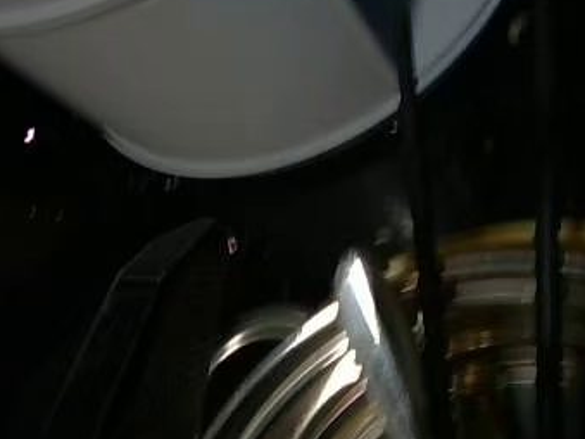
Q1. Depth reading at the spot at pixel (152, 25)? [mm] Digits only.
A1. 218

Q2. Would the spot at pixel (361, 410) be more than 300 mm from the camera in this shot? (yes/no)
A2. no

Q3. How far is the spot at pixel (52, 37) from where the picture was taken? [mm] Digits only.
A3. 235

